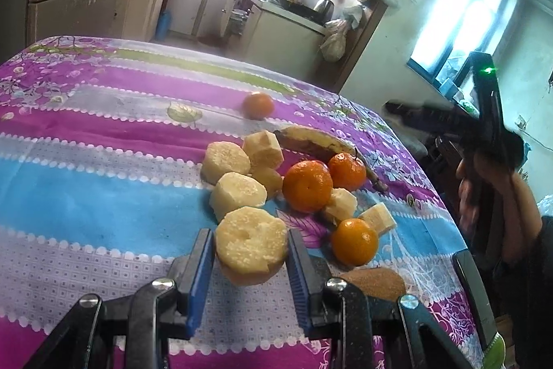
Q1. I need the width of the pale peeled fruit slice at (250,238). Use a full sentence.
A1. For the pale peeled fruit slice at (250,238), the width is 31 millimetres.

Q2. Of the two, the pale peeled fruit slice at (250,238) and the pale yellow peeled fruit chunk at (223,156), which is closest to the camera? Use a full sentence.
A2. From the camera's viewpoint, the closer of the pale peeled fruit slice at (250,238) and the pale yellow peeled fruit chunk at (223,156) is the pale peeled fruit slice.

